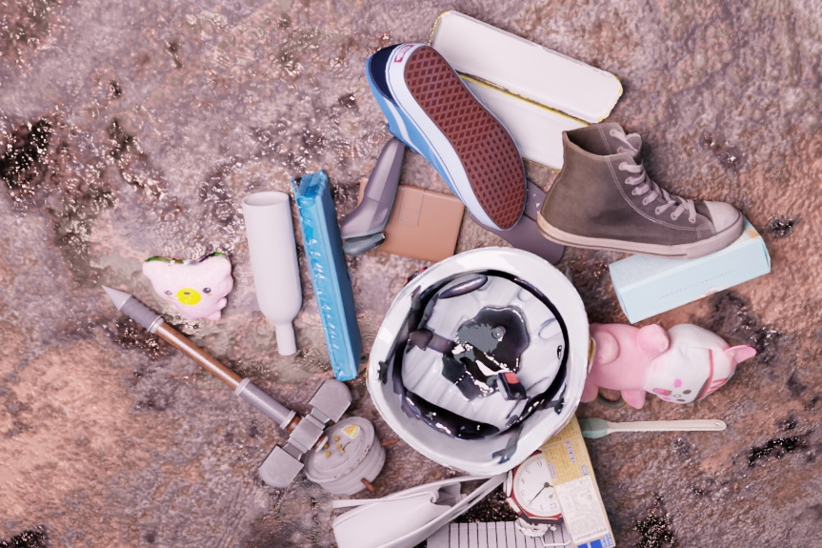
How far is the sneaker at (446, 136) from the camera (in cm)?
93.3
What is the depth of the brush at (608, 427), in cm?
115.7
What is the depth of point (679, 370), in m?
1.024
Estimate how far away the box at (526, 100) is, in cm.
94.1
